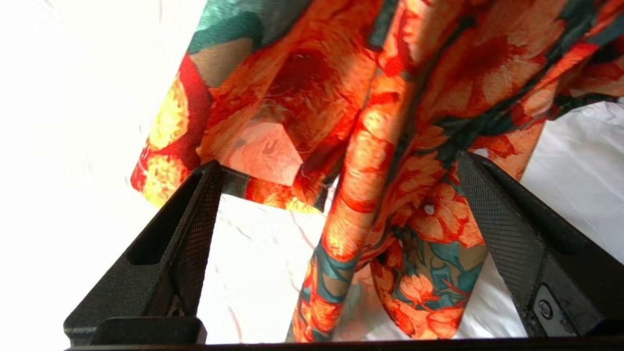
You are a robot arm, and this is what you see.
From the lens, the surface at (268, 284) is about 596 mm away.
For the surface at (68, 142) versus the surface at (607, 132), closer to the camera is the surface at (68, 142).
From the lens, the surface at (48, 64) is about 855 mm away.
